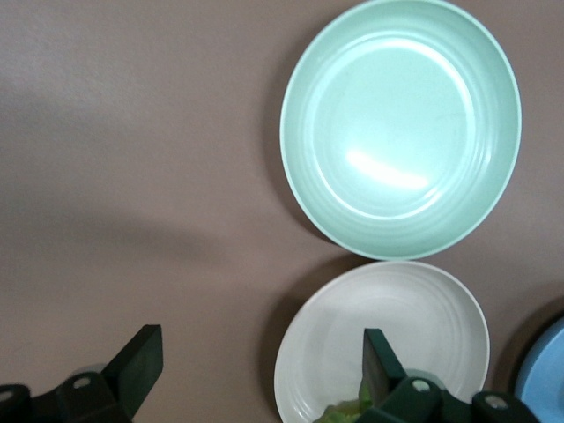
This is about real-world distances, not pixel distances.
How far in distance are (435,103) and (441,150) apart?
0.039 metres

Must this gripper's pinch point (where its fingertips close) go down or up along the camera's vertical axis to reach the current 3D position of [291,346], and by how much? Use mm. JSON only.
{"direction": "down", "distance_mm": 47}

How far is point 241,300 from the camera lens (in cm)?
28.9

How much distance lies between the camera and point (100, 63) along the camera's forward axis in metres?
0.244

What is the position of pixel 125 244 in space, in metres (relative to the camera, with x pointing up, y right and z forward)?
(-0.023, -0.125, 0.267)

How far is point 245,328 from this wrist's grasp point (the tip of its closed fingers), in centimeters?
13.6

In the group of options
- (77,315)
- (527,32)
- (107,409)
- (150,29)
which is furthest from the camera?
(527,32)

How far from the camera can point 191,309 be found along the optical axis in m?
0.284

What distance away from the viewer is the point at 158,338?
14.8 cm

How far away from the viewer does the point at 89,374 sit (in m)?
0.111

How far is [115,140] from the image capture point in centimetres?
25.3

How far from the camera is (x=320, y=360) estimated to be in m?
0.302

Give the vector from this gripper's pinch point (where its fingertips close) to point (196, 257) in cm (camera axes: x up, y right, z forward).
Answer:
(2.8, -6.2, 11.3)

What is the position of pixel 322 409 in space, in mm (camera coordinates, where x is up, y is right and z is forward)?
(-177, 35, 309)

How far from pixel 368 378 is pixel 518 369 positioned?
0.306 m

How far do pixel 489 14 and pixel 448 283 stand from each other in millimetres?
229

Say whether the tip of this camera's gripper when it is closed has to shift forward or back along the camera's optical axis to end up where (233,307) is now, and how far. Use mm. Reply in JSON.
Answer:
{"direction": "forward", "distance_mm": 125}

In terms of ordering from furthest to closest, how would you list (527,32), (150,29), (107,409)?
1. (527,32)
2. (150,29)
3. (107,409)

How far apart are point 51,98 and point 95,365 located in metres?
0.210

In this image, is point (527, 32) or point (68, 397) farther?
point (527, 32)

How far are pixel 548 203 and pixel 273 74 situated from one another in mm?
283

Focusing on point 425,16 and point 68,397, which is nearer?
point 68,397

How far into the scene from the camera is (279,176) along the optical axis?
0.912 feet

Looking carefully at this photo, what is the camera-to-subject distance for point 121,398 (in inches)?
4.54

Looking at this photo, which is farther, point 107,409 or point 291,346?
point 291,346

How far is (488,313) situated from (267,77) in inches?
11.85

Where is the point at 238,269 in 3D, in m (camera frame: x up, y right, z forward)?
(-0.045, -0.039, 0.284)
